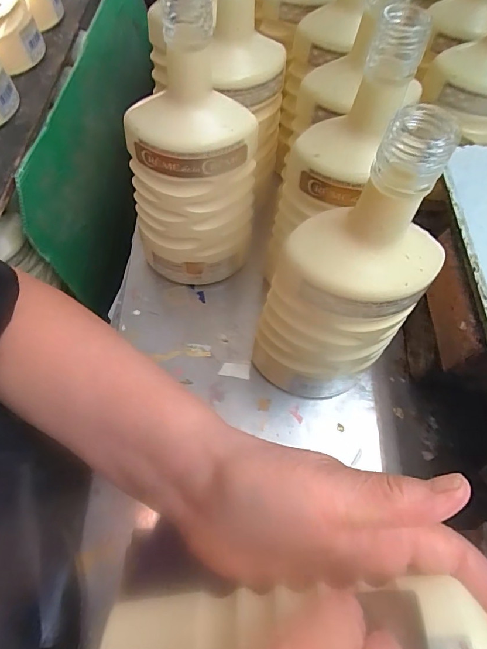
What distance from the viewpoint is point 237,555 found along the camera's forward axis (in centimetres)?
19.5

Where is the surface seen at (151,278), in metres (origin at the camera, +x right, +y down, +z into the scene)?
(-0.097, -0.049, 0.432)

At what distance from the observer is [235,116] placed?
288 mm

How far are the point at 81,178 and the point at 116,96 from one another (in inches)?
6.44

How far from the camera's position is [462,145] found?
0.374 metres

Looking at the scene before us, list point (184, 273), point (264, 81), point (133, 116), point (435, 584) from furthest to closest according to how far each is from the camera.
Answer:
point (184, 273) > point (264, 81) > point (133, 116) > point (435, 584)

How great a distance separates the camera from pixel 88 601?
0.299 metres

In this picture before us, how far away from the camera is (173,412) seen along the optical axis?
0.220 m

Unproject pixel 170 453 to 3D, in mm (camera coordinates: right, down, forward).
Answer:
(-37, 65, 208)

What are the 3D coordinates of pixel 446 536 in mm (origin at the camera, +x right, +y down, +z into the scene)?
(92, 95, 191)

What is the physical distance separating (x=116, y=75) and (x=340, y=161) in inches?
21.80

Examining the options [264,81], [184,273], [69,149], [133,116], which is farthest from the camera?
[69,149]

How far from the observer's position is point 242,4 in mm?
292

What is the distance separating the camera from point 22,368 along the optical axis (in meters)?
0.253

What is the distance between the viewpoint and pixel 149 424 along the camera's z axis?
0.713ft

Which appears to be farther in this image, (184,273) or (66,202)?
(66,202)

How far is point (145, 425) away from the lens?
8.65 inches

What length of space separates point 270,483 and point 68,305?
0.196m

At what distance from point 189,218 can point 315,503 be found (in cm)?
24.7

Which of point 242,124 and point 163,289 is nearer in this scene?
point 242,124

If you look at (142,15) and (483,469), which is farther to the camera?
(142,15)

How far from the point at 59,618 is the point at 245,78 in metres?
0.410
